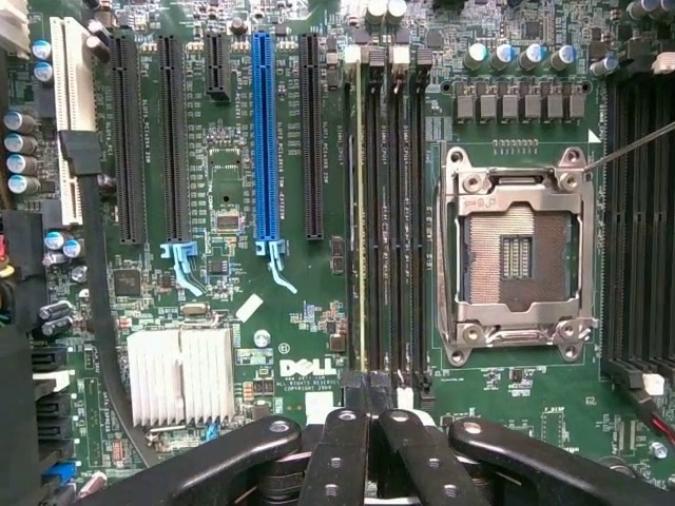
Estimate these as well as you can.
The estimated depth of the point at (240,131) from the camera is 18.9 cm.
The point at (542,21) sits 19.1 cm from the camera.
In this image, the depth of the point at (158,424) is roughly 19.2 cm.
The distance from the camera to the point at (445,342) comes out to 19.7 cm.
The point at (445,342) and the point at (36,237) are 19.2 cm apart.
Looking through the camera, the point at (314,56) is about 18.1 cm away.
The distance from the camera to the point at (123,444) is 19.7 cm.
